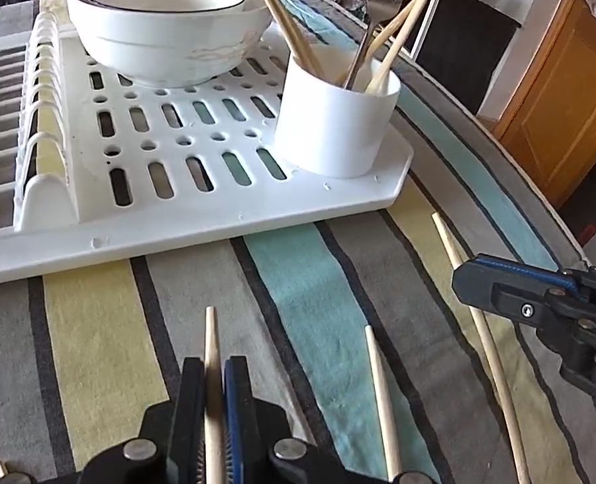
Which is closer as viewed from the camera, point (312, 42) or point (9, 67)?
point (9, 67)

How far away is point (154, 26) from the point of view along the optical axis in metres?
0.206

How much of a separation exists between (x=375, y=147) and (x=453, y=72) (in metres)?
1.823

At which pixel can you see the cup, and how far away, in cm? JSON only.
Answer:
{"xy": [334, 120], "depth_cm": 21.6}

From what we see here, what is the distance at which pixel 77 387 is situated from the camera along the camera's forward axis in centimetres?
13.8

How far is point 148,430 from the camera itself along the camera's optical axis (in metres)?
0.080

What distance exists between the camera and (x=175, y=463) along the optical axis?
0.229ft

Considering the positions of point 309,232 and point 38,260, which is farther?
point 309,232

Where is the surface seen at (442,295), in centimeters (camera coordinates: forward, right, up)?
(22.9, 8.6, -3.0)

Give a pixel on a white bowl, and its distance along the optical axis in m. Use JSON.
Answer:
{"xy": [169, 21], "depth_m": 0.206}

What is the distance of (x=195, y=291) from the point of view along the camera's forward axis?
18.3cm

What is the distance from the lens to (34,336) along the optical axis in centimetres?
14.4

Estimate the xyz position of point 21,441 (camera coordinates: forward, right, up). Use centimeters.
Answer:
(11.6, -10.2, -7.7)

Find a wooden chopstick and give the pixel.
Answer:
(212, 339)

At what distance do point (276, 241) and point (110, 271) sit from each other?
3.41 inches

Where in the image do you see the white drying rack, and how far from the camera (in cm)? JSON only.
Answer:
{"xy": [112, 180], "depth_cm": 20.6}

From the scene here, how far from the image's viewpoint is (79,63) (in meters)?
0.278

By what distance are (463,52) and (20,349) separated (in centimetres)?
200.4

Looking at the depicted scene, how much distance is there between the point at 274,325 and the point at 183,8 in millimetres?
260

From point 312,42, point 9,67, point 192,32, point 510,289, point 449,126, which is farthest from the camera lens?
point 312,42

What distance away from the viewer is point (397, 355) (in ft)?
0.635
